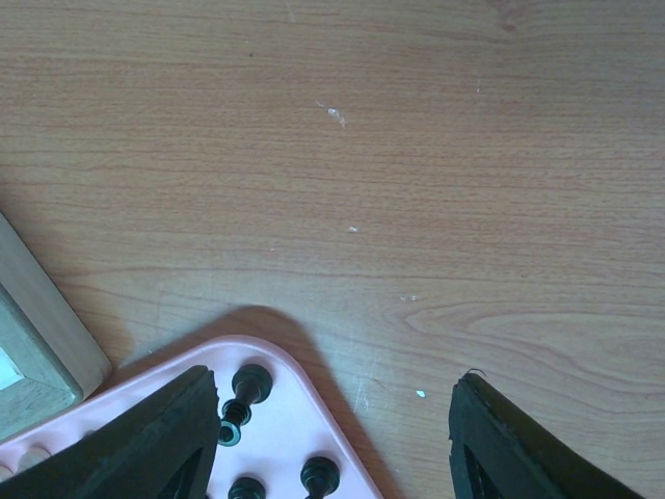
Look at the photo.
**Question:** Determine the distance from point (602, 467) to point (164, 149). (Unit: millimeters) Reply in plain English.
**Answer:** Close to 243 millimeters.

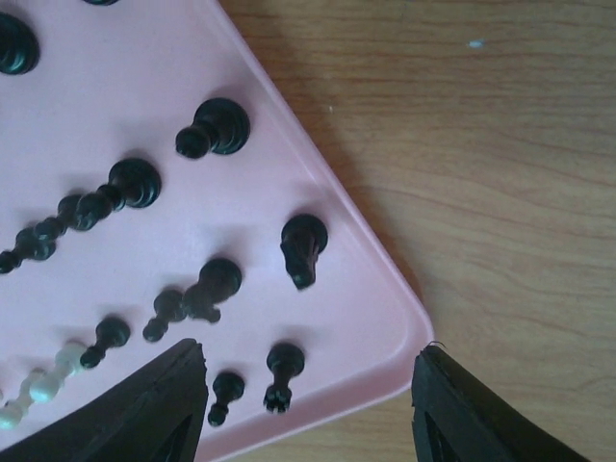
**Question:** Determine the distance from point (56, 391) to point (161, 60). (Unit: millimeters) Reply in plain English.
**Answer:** Close to 155 millimeters.

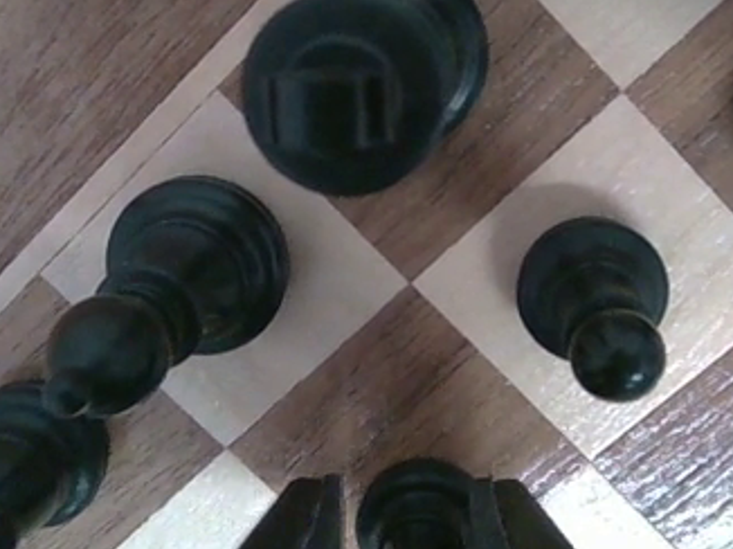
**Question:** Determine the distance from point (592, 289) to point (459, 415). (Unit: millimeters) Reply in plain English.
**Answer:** Close to 27 millimeters.

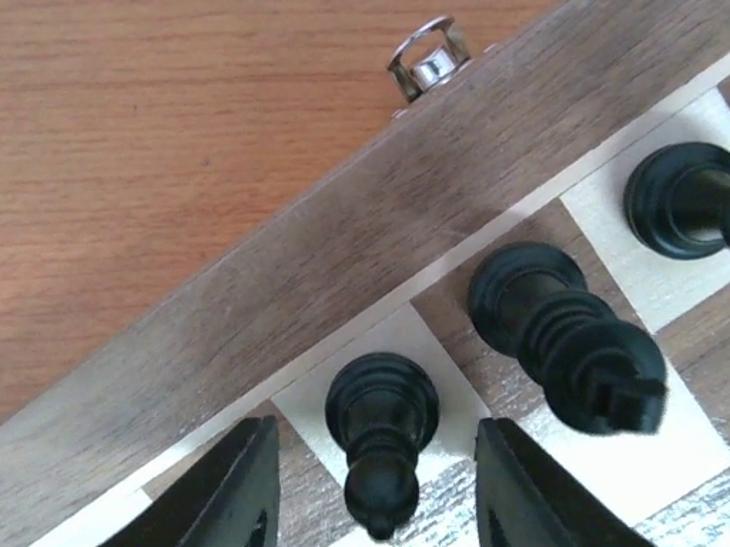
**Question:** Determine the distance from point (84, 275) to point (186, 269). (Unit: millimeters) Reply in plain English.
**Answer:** Close to 23 millimeters.

